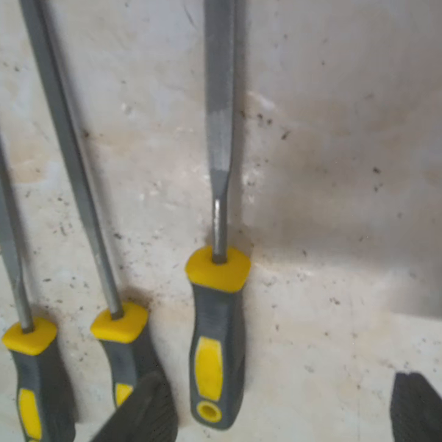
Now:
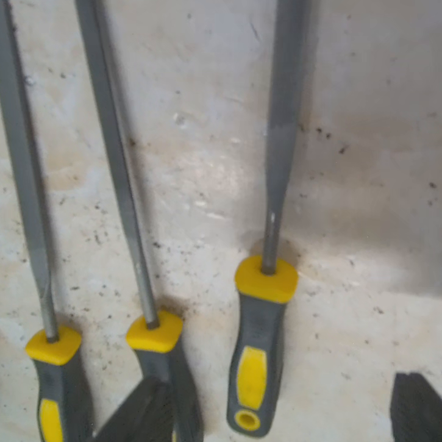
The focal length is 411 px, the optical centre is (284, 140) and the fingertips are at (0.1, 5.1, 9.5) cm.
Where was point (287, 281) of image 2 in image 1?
[238, 271]
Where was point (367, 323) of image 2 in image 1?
[325, 314]
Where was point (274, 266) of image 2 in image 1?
[224, 256]
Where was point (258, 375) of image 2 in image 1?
[214, 366]
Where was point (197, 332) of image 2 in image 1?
[163, 324]
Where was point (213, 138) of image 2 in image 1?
[160, 127]
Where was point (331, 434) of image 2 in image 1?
[301, 428]
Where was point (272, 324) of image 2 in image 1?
[225, 314]
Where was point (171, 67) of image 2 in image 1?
[115, 56]
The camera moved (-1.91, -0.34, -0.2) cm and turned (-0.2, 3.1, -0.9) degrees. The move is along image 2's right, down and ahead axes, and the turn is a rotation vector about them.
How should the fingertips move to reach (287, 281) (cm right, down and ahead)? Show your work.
Match in image 1: (238, 271)
Lens distortion: small
Corrected for the turn = (238, 271) rotated by (0.2, -3.1, 0.9) degrees = (213, 270)
Disparity in x = 213 - 287 = -74 px
Pixels from centre = 213 - 284 = -71 px
Depth = (focal length · move right - pixels from centre · move ahead) / disparity = (411 · (-1.91) - (-71) · (-0.2)) / (-74) = (-785.01 - 14.2) / (-74) = -799.21 / (-74) = 10.8 cm
Right of the camera ≈ 0.1 cm
Down from the camera ≈ 3.4 cm
Offset = (right, down, depth) - fingertips = (0.1, 3.4, 10.8) - (0.1, 5.1, 9.5) = (0.0, -1.7, 1.3) cm
Between the fingers? no
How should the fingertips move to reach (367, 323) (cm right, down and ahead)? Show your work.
Match in image 1: (325, 314)
Lens distortion: small
Corrected for the turn = (325, 314) rotated by (0.2, -3.1, 0.9) degrees = (300, 312)
Disparity in x = 300 - 367 = -67 px
Pixels from centre = 300 - 284 = 16 px
Depth = (focal length · move right - pixels from centre · move ahead) / disparity = (411 · (-1.91) - 16 · (-0.2)) / (-67) = (-785.01 - (-3.2)) / (-67) = -781.81 / (-67) = 11.7 cm
Right of the camera ≈ 2.4 cm
Down from the camera ≈ 4.9 cm
Offset = (right, down, depth) - fingertips = (2.4, 4.9, 11.7) - (0.1, 5.1, 9.5) = (2.3, -0.2, 2.2) cm
Between the fingers? no
